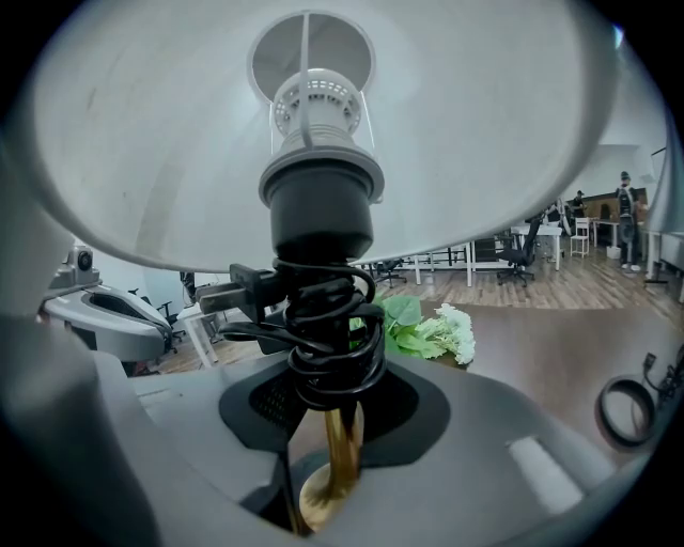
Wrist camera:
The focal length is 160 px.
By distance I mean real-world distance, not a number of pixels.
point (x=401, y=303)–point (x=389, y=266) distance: 2902 millimetres
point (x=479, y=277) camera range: 2355 millimetres
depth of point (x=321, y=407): 75 millimetres
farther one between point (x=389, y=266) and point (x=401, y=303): Point (x=389, y=266)
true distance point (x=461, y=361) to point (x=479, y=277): 3072 millimetres
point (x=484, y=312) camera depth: 398 millimetres
